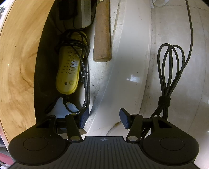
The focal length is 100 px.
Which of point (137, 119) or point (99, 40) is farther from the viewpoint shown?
point (99, 40)

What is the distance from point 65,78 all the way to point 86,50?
63mm

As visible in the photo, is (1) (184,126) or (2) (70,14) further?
(2) (70,14)

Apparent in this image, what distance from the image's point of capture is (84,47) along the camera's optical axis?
0.168 m

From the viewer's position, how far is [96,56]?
0.450 ft

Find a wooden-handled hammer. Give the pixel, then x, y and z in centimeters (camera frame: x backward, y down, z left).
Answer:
[102, 39], at (-13.3, -7.2, 0.1)

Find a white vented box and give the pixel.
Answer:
(83, 14)

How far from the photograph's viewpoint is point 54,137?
5.8cm

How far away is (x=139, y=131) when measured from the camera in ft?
0.225

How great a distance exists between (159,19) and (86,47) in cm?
17.2

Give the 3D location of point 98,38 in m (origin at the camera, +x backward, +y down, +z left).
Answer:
(-0.136, -0.076, 0.007)

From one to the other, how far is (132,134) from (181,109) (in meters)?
0.136

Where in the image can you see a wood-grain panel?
[17, 65]

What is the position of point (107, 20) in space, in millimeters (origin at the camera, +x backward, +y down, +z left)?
(-133, -111, -6)

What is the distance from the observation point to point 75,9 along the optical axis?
0.491 feet

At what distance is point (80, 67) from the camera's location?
168mm

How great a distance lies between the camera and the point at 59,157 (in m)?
0.041

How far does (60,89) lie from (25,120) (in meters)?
0.091

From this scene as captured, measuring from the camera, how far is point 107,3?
0.432 feet
